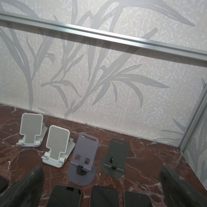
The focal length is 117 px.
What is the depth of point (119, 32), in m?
0.484
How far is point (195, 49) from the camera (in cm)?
43.2
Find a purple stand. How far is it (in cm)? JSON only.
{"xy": [84, 155], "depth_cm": 31.5}
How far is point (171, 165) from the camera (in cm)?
43.8
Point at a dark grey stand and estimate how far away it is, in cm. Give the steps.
Pixel: (115, 157)
Edges: (105, 155), (126, 160)
Size in the image = √((126 - 105)² + (160 - 155)²) = 22 px
Actual size ≈ 6.1 cm
Distance from the camera = focal length × actual size / size in the image = 117 × 6.1 / 22 = 32.4 cm
